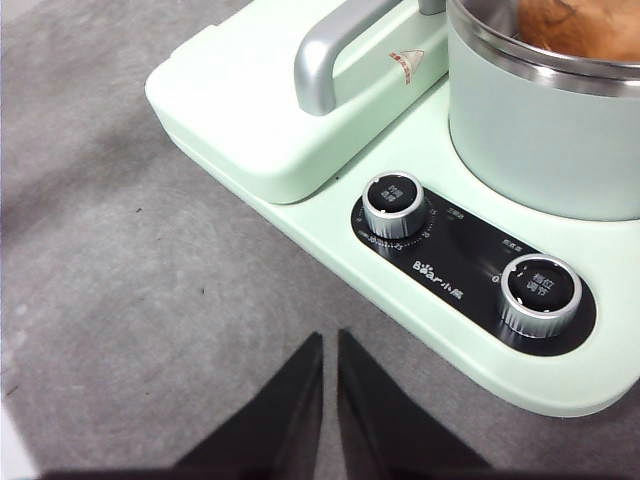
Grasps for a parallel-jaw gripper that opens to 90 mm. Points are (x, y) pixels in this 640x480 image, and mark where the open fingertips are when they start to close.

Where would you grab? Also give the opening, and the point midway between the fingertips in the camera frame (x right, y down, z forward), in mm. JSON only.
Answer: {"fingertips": [[381, 167], [423, 259]], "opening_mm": 69, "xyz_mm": [40, -16, 250]}

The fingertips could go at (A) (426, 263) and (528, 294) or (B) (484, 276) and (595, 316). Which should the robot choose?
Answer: B

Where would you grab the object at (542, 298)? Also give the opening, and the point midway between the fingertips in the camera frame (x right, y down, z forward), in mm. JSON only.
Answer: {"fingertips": [[476, 279], [600, 324]], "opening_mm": 54, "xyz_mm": [95, 28, 207]}

